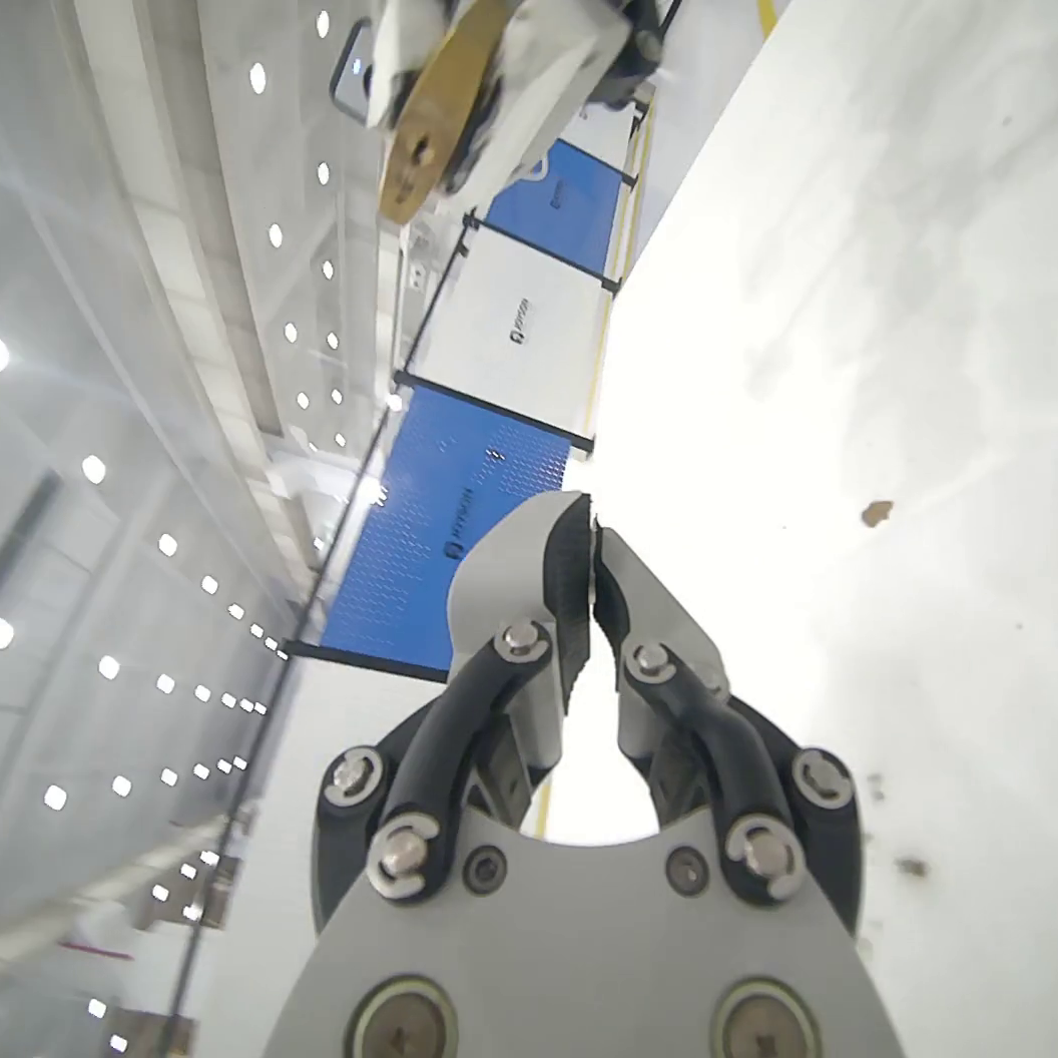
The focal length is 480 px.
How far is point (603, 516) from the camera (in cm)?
50.7
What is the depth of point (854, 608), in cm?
19.1
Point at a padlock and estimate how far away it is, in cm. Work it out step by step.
Pixel: (435, 132)
Opposite edges: (411, 94), (471, 121)
Span in pixels = √((471 - 411)² + (121 - 94)²) = 66 px
Physical span ≈ 1.3 cm
Distance = focal length × physical span / span in pixels = 480 × 1.3 / 66 = 9.5 cm
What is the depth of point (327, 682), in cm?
192.7
